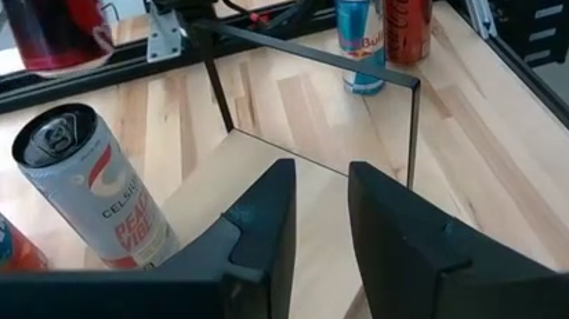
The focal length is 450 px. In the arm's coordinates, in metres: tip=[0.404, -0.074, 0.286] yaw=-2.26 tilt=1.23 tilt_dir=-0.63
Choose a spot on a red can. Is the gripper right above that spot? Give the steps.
Red can: pixel (51, 2)
Spot straight below the gripper: below the image
Error right in the image: about -0.174 m
Error up in the image: about 0.202 m
Image right, in the arm's axes = (cos(yaw), sin(yaw)) = (cos(-2.26), sin(-2.26)) = (-0.636, -0.772)
Image up, in the arm's axes = (-sin(yaw), cos(yaw)) = (0.772, -0.636)
Move = error right * image right + error up * image up = -0.174 * (-0.636, -0.772) + 0.202 * (0.772, -0.636) = (0.267, 0.006) m
New position = tip + move = (0.404, -0.074) + (0.267, 0.006) = (0.671, -0.068) m
Distance to move = sqrt(0.267^2 + 0.006^2) = 0.267 m
Lined up (within 0.02 m)? 0.267 >= 0.02, so no
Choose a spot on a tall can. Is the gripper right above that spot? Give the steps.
Tall can: pixel (73, 163)
Spot straight below the gripper: below the image
Error right in the image: about -0.152 m
Error up in the image: about 0.109 m
Image right, in the arm's axes = (cos(yaw), sin(yaw)) = (cos(-2.26), sin(-2.26)) = (-0.636, -0.772)
Image up, in the arm's axes = (-sin(yaw), cos(yaw)) = (0.772, -0.636)
Move = error right * image right + error up * image up = -0.152 * (-0.636, -0.772) + 0.109 * (0.772, -0.636) = (0.181, 0.048) m
New position = tip + move = (0.404, -0.074) + (0.181, 0.048) = (0.585, -0.026) m
Distance to move = sqrt(0.181^2 + 0.048^2) = 0.187 m
Lined up (within 0.02 m)? 0.187 >= 0.02, so no
